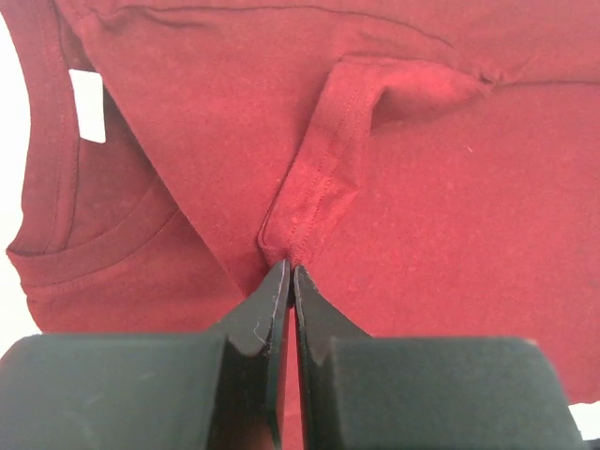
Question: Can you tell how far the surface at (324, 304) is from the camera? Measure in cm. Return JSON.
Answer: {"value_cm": 9.9}

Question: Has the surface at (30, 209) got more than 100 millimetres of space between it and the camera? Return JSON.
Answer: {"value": true}

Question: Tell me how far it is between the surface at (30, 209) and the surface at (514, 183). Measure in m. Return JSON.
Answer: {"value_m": 0.300}

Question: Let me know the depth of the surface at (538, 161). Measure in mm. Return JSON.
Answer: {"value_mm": 248}

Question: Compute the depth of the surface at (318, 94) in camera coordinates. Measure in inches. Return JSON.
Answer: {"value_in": 7.9}

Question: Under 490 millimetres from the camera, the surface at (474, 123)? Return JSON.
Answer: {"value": true}

